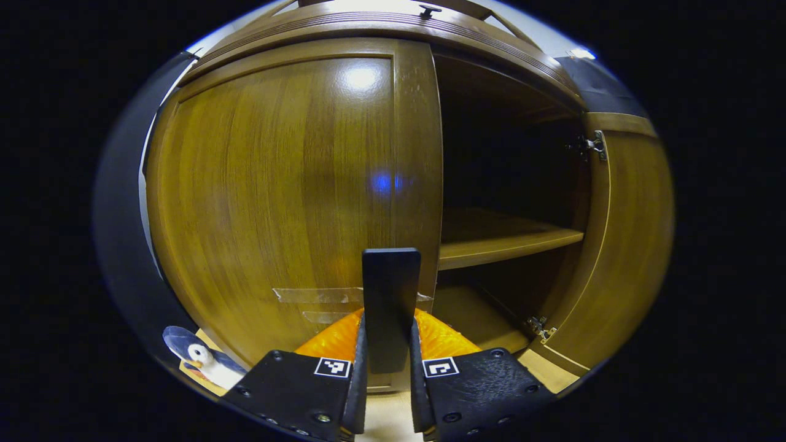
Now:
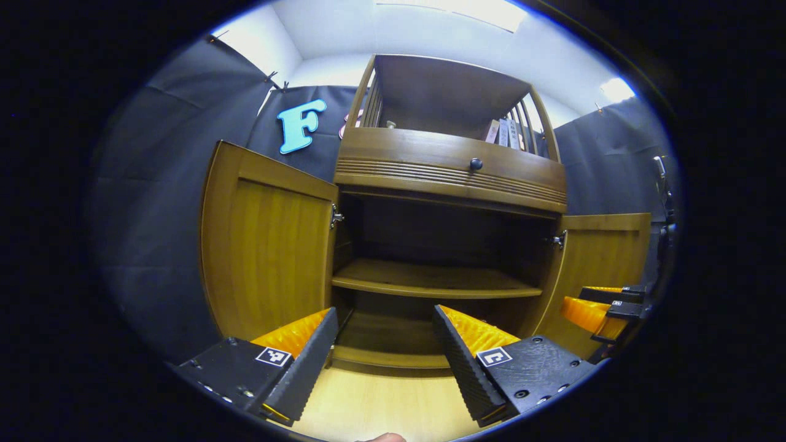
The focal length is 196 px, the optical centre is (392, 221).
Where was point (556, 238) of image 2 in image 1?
[589, 143]
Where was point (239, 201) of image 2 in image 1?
moved
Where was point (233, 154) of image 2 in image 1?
moved
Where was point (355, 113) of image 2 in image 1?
out of view
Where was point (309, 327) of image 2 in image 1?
on the gripper
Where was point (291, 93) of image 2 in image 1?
out of view
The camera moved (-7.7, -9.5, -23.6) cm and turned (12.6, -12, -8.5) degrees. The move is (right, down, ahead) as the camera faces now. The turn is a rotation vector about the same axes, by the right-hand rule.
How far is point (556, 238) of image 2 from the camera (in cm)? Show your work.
Match in image 1: (589, 143)
Lens distortion: too large to triangulate
Depth: about 33.3 cm
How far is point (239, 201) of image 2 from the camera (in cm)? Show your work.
Match in image 1: it moved, so can't triangulate
Depth: about 14.8 cm
